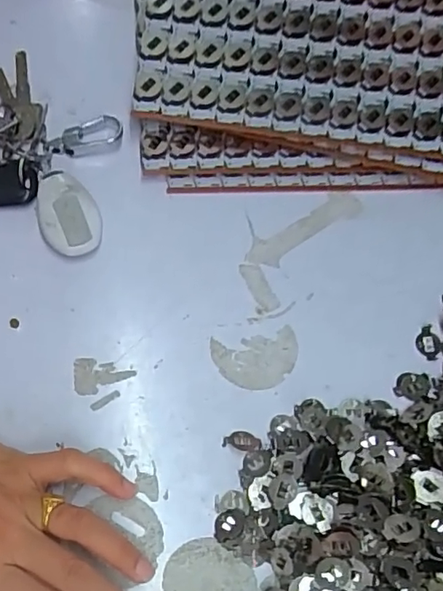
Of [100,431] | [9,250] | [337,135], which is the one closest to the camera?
[100,431]

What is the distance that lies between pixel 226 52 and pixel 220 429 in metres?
0.242

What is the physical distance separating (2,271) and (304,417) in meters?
0.213

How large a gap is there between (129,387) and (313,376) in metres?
0.115

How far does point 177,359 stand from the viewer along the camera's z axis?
331mm

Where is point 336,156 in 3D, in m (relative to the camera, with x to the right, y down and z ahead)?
(0.070, -0.083, 0.395)

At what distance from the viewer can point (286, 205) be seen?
391 millimetres

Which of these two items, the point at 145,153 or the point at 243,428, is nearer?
the point at 243,428

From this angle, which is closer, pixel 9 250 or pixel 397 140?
pixel 9 250

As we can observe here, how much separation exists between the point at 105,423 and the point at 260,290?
5.25 inches

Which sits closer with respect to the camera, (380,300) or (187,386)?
(187,386)

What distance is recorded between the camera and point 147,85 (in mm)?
374

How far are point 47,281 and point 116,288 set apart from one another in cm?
4.5

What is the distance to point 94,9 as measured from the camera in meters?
0.432

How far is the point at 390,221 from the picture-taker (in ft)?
1.312

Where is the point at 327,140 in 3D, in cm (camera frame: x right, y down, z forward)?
(6.3, -9.1, 39.1)

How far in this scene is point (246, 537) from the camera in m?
0.290

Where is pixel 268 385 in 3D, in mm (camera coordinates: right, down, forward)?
(28, 58, 337)

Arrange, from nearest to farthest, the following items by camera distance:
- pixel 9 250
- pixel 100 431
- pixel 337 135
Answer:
1. pixel 100 431
2. pixel 9 250
3. pixel 337 135

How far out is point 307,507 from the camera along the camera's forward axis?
289 mm

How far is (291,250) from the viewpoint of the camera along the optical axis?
0.377m

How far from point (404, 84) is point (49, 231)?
245mm

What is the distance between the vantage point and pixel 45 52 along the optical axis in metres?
0.419
